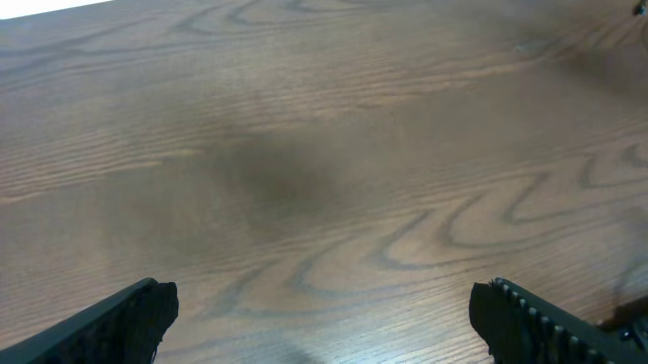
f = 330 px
Q: From this vantage point, how far off is pixel x=298, y=242 in inches? Tell me briefly.
A: Looks like 17.1 inches.
Q: depth check: pixel x=407, y=326 beyond pixel x=175, y=153? Reply YES or NO.
A: NO
Q: What's the depth to pixel x=329, y=299 in inches? Tell me briefly.
A: Around 16.1 inches.
Q: Work out how far pixel x=584, y=170 is from the camera's viewpoint. Use inches. Tell me briefly.
A: 19.2 inches.
Q: In three-dimensional space, how far apart are pixel x=584, y=170 and pixel x=175, y=153 in inches? Answer in a sentence.
A: The distance is about 23.8 inches.
Q: Judging from the image, how far is pixel x=362, y=217 from pixel x=407, y=326 in inches? Tell me briefly.
A: ~5.7 inches
